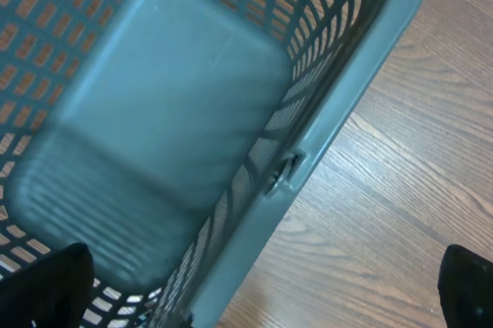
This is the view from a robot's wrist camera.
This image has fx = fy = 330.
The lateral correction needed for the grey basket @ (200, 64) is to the left.
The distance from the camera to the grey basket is 41.7 centimeters.
